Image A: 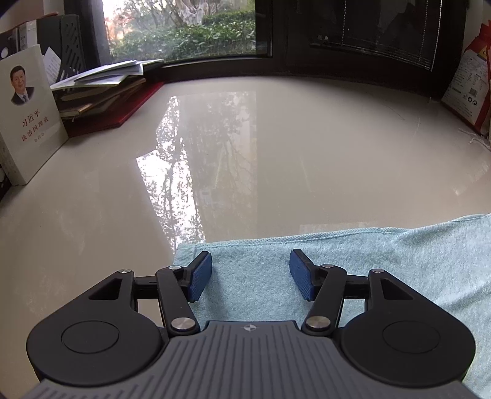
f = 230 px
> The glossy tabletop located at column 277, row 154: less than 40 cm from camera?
Yes.
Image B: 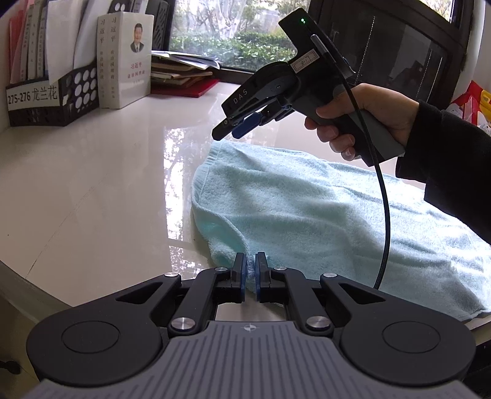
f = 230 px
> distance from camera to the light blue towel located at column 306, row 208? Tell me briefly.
Approximately 25.5 cm.
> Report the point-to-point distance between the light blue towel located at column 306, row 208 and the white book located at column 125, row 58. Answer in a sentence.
It's about 48.8 cm.
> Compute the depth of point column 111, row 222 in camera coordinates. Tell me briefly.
Roughly 19.5 cm from the viewpoint.
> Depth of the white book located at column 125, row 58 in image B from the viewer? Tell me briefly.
Depth: 37.8 cm.
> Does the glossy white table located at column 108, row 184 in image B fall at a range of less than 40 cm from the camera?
Yes.
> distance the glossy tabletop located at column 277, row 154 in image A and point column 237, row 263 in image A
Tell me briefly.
Best guess: 15.7 cm.
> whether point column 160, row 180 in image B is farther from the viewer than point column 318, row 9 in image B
No.
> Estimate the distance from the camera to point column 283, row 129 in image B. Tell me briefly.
Around 47.0 cm.
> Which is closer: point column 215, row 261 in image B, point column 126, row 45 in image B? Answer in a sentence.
Point column 215, row 261 in image B is closer.
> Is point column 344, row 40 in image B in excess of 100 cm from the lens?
No.
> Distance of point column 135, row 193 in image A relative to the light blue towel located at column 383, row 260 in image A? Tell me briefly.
About 24.6 cm apart.
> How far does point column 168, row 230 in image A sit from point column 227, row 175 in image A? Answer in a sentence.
The distance is about 9.0 cm.
